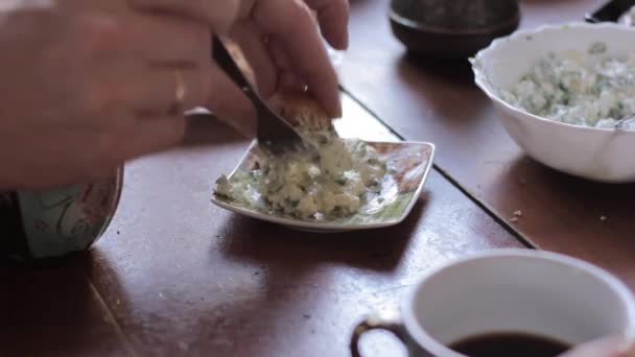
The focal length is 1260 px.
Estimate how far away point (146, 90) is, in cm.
60.8
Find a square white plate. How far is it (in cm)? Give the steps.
Position in the image: (369, 214)
Opposite edges: (212, 201), (425, 181)
Apparent span = √((425 - 212)² + (201 - 181)²) = 214 px
Real span ≈ 12.6 cm
Depth = focal length · real span / apparent span = 1260 · 12.6 / 214 = 74.2 cm
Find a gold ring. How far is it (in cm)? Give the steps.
Position in the image: (180, 89)
Opposite edges: (179, 69), (180, 108)
Apparent span = √((180 - 179)² + (108 - 69)²) = 39 px
Real span ≈ 1.9 cm
Depth = focal length · real span / apparent span = 1260 · 1.9 / 39 = 61.4 cm
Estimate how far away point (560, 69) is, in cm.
83.6
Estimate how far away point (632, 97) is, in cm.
79.7
